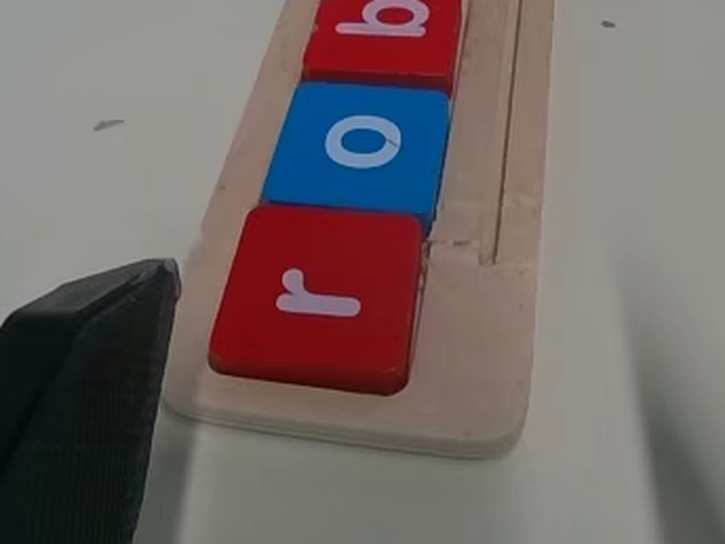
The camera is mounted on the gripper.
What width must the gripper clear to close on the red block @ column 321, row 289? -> 0.031 meters.
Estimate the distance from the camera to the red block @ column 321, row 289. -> 0.133 meters.
